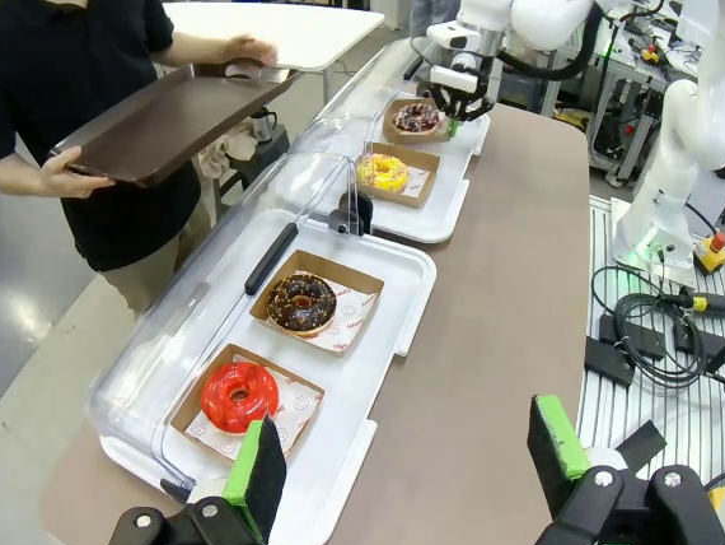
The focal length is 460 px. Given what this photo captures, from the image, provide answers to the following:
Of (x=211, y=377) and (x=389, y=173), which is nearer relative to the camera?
(x=211, y=377)

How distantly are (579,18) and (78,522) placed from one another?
3.139 feet

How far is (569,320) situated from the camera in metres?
0.645

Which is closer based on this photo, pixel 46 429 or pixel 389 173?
pixel 389 173

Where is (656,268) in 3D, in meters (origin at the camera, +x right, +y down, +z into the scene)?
(0.670, -0.013, 0.903)

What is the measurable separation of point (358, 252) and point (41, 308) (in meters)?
1.681

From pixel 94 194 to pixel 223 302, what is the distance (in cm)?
48.0

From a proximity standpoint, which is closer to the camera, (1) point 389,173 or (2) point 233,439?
(2) point 233,439

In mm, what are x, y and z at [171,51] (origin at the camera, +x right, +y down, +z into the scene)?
(-378, -438, 788)

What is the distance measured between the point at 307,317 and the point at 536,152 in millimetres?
640

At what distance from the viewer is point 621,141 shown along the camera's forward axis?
8.307 ft

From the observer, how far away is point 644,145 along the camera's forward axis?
2.445 m

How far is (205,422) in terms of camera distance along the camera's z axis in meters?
0.510

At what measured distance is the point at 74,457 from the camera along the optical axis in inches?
18.47

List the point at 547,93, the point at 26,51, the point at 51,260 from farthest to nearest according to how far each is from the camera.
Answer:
the point at 547,93
the point at 51,260
the point at 26,51

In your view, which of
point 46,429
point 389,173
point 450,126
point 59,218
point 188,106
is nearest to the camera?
point 188,106

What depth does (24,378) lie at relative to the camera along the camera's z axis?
1.395 m

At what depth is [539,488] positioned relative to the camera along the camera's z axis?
1.590 feet

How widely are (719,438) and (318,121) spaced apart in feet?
3.042

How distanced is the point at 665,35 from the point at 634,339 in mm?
2640

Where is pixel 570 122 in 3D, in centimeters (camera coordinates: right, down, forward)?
(129.7, -93.8, 258.5)

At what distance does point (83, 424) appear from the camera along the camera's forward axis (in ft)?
1.643

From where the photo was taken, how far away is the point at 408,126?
902mm
